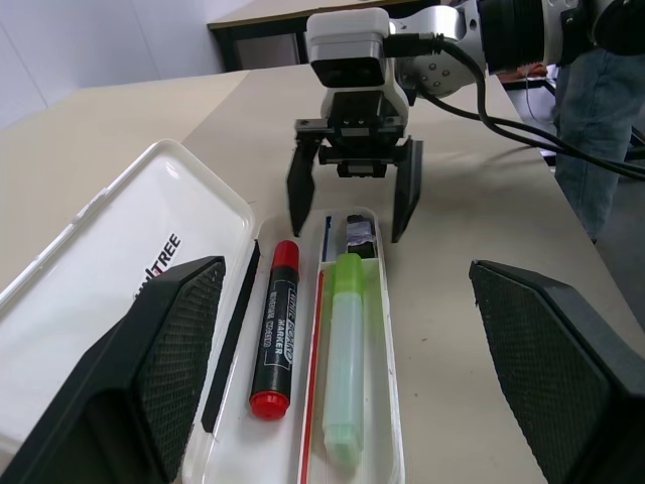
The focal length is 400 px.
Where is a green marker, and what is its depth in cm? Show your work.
Location: (345, 353)
Edge pixels: (328, 360), (363, 361)
Size in the image = sqrt((363 - 328)^2 + (361 - 360)^2) = 35 px
Actual size: about 1.7 cm
Depth = focal length * actual size / size in the image = 400 * 1.7 / 35 = 19.4 cm
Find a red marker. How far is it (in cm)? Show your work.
Location: (274, 327)
Edge pixels: (263, 327), (295, 333)
Size in the image = sqrt((295 - 263)^2 + (333 - 327)^2) = 33 px
Actual size: about 1.7 cm
Depth = focal length * actual size / size in the image = 400 * 1.7 / 33 = 20.6 cm
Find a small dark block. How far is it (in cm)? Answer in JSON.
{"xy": [358, 235], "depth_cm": 27.4}
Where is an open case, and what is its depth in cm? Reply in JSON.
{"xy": [92, 292], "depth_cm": 17.4}
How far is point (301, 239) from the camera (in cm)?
29.1
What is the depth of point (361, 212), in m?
0.30
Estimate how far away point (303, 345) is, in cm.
21.7
